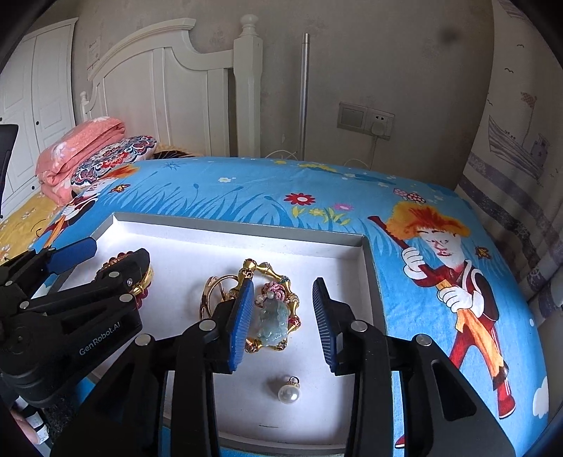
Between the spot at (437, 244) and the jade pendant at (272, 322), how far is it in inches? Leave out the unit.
9.1
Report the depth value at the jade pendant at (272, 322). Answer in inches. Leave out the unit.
5.2
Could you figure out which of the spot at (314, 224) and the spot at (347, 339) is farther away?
spot at (314, 224)
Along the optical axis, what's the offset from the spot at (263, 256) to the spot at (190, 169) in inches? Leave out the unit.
6.2
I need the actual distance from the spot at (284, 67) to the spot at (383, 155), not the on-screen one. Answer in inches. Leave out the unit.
17.1
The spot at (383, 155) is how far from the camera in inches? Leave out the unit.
24.5
